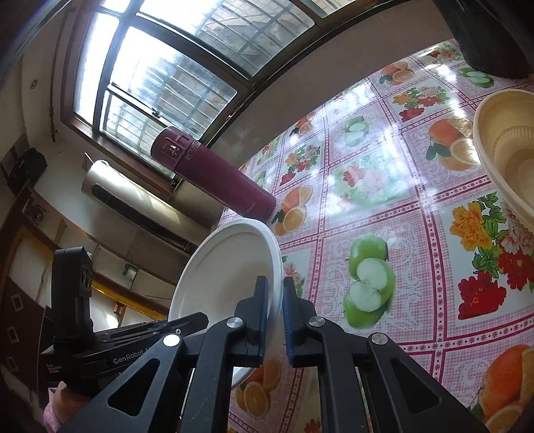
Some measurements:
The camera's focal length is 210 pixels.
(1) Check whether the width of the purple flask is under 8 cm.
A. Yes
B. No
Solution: A
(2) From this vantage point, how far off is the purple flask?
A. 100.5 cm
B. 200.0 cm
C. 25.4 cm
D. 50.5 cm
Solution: C
